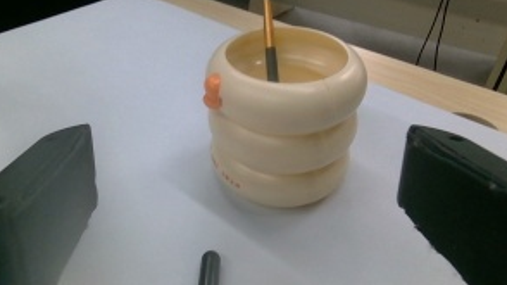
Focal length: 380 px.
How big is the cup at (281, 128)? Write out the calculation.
Real span ≈ 12.5 cm
Endpoints: (275, 204), (291, 27)
Span in the image = √((291 − 275)² + (204 − 27)²) = 178 px
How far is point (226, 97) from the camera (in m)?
0.221
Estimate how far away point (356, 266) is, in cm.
22.4
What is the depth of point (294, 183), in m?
0.244
